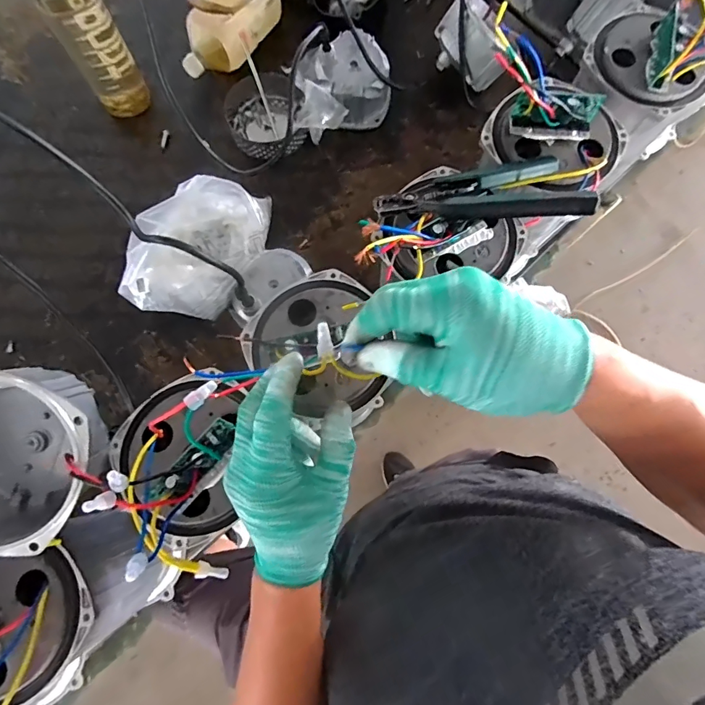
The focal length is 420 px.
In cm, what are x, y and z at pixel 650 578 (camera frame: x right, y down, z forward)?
(14.2, 10.8, 19.9)

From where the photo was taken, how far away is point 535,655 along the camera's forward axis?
20.2 centimetres

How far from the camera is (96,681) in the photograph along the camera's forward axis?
1.245 meters

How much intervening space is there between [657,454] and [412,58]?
775mm

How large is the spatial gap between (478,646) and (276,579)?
0.145 metres

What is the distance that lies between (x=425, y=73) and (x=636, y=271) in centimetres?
127.0

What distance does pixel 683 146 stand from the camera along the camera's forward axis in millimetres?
1712

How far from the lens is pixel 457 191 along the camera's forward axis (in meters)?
0.398

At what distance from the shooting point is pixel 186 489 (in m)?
0.332

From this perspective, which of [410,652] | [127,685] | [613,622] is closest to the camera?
[613,622]

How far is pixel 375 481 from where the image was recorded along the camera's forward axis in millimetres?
1346

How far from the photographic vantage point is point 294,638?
300 mm

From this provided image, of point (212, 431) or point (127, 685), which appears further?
point (127, 685)

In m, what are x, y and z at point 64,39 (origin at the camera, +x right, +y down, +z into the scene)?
(-0.416, -0.453, 0.604)

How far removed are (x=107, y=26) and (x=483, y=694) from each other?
88.1 centimetres

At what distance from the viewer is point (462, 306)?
22.8cm

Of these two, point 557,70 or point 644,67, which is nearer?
point 644,67

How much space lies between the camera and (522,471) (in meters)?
0.437

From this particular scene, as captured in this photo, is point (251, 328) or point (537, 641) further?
point (251, 328)

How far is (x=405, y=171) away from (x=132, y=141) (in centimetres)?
47.0

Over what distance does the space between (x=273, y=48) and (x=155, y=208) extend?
481 mm

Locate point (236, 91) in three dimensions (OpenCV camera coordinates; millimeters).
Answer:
(-201, -452, 725)

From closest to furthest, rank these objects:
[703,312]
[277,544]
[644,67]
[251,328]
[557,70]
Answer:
[277,544] → [251,328] → [644,67] → [557,70] → [703,312]
